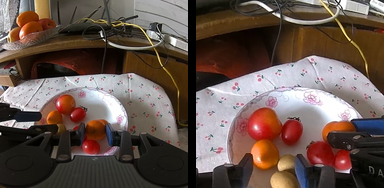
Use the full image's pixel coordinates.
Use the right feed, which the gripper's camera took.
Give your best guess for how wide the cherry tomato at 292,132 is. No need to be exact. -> I'd say 26 mm.
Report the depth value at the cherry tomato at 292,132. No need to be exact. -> The depth is 211 mm.
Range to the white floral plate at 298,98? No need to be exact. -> 259 mm or so.
